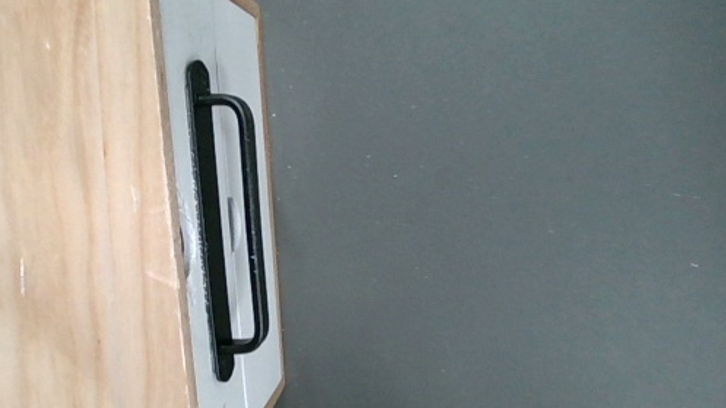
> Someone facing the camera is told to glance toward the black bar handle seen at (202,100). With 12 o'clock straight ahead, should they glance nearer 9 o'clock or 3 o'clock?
3 o'clock
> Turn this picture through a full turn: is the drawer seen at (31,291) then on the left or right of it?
left
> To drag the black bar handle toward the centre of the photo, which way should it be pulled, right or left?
right
